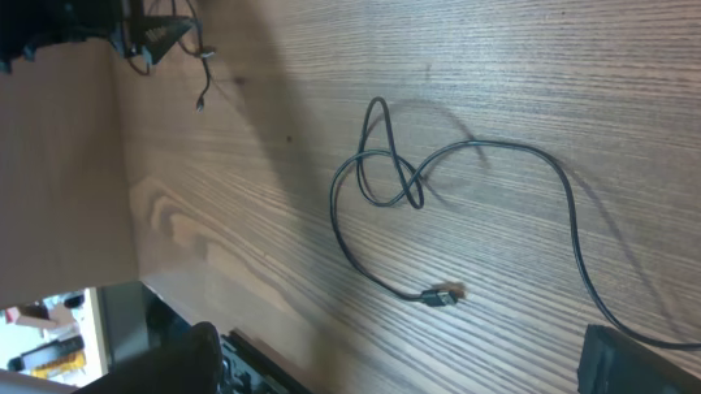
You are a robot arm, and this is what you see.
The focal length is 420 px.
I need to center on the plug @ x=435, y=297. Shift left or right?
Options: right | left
right

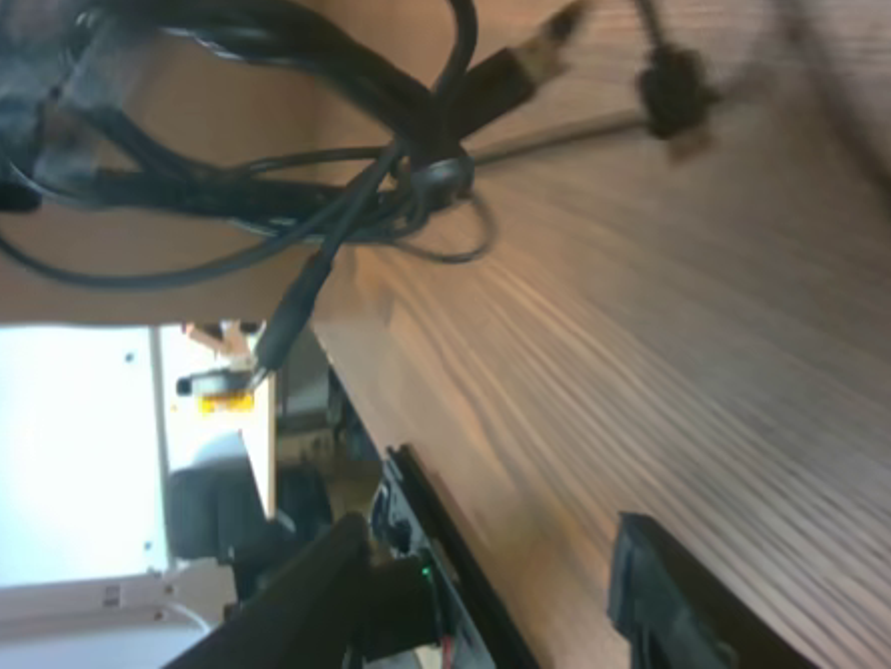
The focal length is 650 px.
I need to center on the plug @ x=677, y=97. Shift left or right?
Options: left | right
right

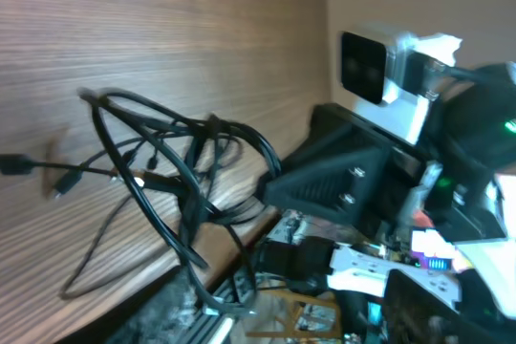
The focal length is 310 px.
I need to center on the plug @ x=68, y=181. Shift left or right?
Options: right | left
left

